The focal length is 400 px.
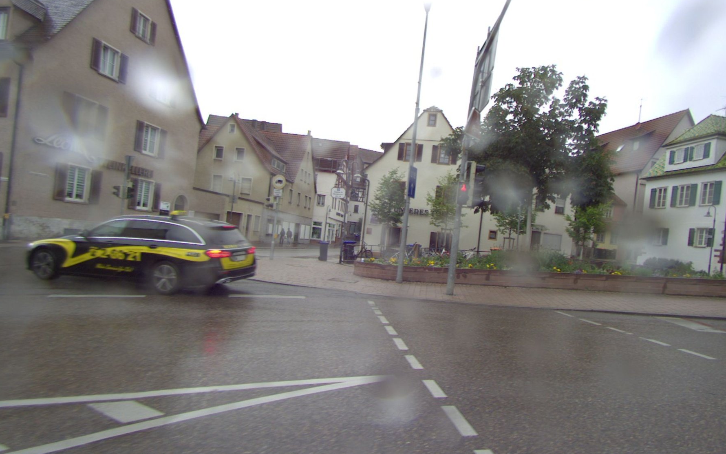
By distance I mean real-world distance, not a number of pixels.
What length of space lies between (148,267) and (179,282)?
0.83 m

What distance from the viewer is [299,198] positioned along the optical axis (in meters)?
47.9

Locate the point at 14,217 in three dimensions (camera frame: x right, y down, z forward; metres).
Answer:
(-14.99, -0.38, 17.31)

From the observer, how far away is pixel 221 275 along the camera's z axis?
7.41 m

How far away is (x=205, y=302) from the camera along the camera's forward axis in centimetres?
723

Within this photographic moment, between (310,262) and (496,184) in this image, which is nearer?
(496,184)

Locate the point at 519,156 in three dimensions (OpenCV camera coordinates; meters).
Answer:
(5.62, -2.43, 14.40)

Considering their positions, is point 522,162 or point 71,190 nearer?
point 522,162

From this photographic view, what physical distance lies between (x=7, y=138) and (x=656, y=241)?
43.2 metres

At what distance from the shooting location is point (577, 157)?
1365 centimetres

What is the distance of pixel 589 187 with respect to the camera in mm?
13248

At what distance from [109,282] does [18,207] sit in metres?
13.7

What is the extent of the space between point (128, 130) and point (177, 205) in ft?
19.5

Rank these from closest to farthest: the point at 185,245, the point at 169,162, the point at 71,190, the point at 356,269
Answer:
the point at 185,245
the point at 356,269
the point at 71,190
the point at 169,162

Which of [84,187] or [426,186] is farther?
[426,186]

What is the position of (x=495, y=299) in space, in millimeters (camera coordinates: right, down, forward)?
(3142, 1649, 9498)

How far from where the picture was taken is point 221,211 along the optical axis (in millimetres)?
31518

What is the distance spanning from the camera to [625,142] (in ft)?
147

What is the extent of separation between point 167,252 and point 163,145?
2029 centimetres

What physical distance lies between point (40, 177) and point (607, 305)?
22.5m

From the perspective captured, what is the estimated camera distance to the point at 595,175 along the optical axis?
15.0 m

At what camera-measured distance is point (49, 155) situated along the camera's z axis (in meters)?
18.6

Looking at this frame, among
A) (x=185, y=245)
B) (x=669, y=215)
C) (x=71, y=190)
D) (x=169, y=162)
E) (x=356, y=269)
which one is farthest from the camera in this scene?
(x=669, y=215)
